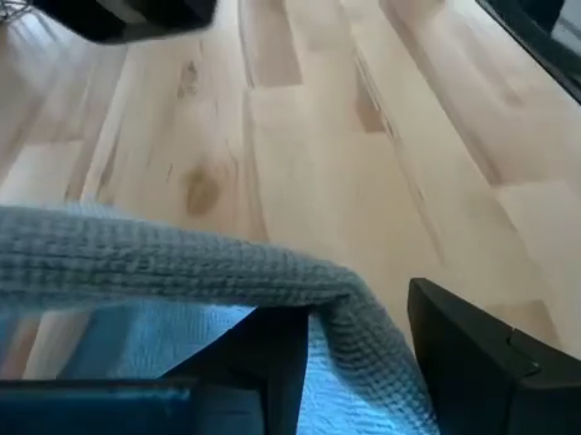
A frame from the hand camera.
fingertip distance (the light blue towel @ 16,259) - 8 centimetres
